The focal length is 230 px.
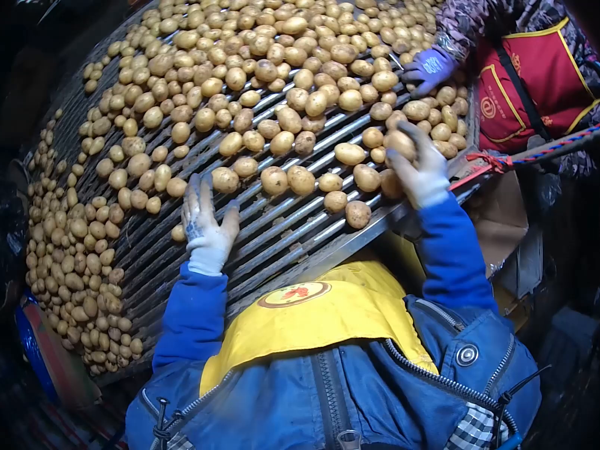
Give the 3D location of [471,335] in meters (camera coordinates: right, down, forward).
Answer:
(0.142, 0.090, 0.134)

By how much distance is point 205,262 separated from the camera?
0.344 metres

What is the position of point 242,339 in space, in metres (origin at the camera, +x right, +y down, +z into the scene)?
(-0.048, 0.097, 0.175)

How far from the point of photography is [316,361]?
151mm

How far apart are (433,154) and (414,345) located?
252mm

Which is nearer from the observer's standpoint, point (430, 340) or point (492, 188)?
point (430, 340)

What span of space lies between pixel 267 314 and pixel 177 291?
0.645 ft

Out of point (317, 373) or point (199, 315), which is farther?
point (199, 315)

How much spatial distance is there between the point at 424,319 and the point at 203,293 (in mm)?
299

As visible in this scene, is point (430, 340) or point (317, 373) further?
point (430, 340)

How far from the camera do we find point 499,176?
0.505 metres

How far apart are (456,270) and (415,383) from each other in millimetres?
222

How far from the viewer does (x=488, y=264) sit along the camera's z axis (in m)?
0.481

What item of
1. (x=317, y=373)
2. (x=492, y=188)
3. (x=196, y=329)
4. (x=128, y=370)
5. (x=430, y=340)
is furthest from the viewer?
(x=492, y=188)

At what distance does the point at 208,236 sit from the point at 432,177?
1.138 ft

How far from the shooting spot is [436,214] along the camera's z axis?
0.286 metres

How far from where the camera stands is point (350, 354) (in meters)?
0.146

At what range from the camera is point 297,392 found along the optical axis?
13.1 cm

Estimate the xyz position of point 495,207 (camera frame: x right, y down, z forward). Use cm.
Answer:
(69.0, -6.0, 59.5)

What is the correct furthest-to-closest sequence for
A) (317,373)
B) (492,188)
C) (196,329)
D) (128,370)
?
(492,188) → (128,370) → (196,329) → (317,373)

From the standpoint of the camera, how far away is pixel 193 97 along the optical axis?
0.420 metres

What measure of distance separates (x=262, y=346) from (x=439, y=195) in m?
0.293

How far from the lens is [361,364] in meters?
0.138
